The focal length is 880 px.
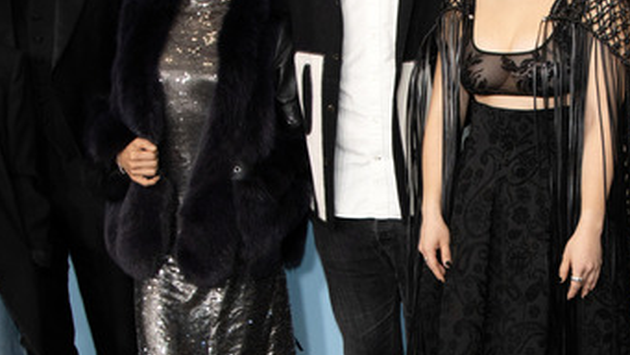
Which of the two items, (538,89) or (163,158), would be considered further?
(163,158)

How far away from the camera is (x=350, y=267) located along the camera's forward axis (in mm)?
2409

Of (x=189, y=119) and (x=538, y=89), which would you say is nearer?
(x=538, y=89)

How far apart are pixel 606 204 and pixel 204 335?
112 centimetres

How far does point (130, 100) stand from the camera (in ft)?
7.52

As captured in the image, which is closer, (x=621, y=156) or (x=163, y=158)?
(x=621, y=156)

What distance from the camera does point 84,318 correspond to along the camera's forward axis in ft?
10.5

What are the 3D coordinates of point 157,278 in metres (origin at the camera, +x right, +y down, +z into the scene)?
(-0.41, 0.26, 2.42)

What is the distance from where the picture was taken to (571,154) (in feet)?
6.23

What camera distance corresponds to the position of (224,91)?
2220 millimetres

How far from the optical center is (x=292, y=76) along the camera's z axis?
233 cm

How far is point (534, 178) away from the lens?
76.5 inches

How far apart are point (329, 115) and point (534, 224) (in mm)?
622

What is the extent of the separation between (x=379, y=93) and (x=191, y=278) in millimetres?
682

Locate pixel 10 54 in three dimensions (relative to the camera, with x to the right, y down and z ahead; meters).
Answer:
(-0.73, -0.30, 2.25)

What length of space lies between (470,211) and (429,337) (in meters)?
0.35

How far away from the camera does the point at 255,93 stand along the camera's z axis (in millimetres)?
2243

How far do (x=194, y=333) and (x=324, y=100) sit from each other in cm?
71

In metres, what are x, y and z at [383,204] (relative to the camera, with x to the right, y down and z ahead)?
(0.18, 0.07, 2.31)

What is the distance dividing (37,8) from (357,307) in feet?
3.96

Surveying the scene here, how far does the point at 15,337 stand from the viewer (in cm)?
232
